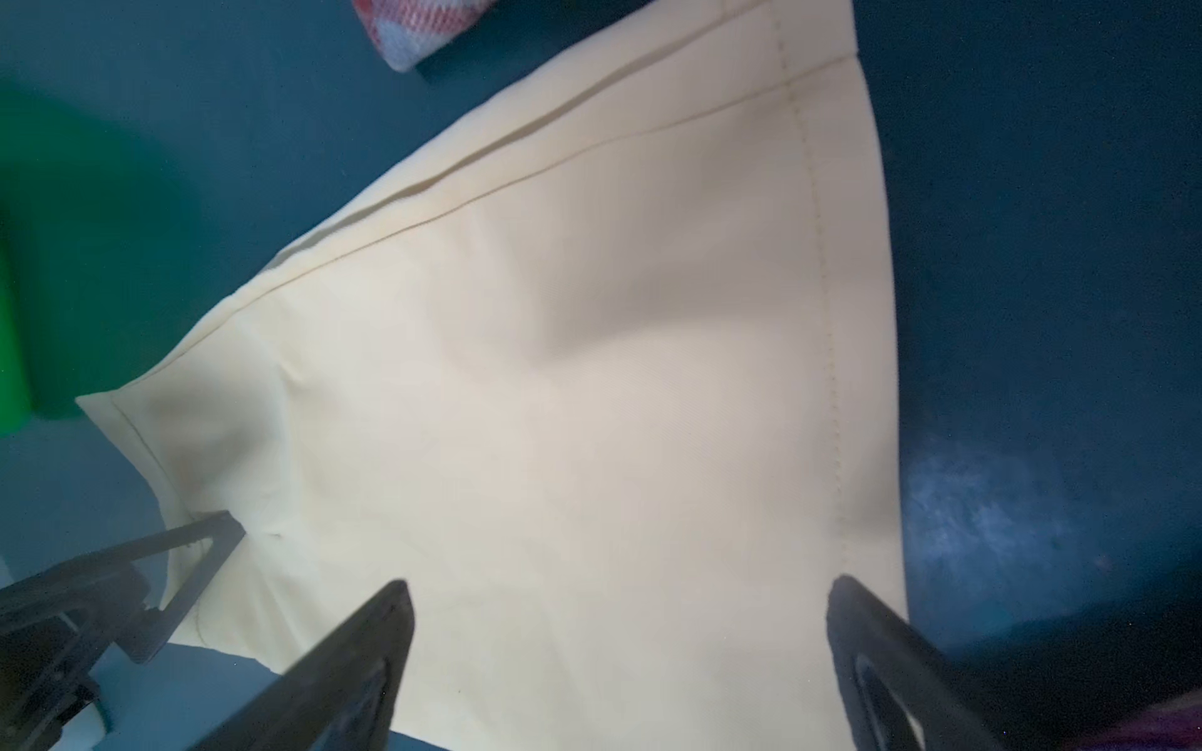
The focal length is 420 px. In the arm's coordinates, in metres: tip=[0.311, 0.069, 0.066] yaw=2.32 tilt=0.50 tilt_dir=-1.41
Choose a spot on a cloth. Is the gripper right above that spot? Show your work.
Cloth: pixel (544, 395)
Spot straight below the gripper: (671, 500)
Error right in the image ≈ -0.046 m
Error up in the image ≈ 0.029 m
Image right, in the arm's axes = (cos(yaw), sin(yaw)) = (cos(2.32), sin(2.32)) = (-0.681, 0.732)
Image up, in the arm's axes = (-sin(yaw), cos(yaw)) = (-0.732, -0.681)
Move = error right · image right + error up · image up = -0.046 · (-0.681, 0.732) + 0.029 · (-0.732, -0.681) = (0.010, -0.053) m
Target = tip + move = (0.311, 0.069) + (0.010, -0.053) = (0.321, 0.016) m
Distance to move = √(0.010² + (-0.053)²) = 0.054 m
Lined up (within 0.02 m)? 0.054 ≥ 0.02, so no
